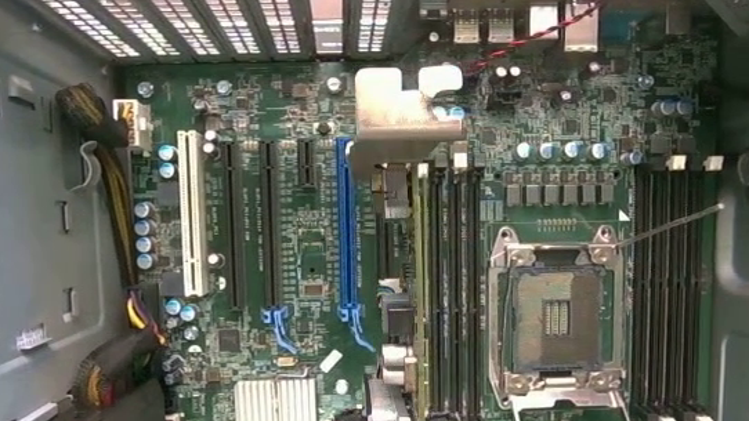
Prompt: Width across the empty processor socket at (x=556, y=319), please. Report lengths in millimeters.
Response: 49 millimeters

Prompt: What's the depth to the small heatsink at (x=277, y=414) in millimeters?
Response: 296 millimeters

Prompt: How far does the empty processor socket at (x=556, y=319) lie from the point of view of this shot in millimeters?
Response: 303 millimeters

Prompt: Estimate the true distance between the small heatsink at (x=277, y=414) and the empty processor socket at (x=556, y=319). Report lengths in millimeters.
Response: 163 millimeters

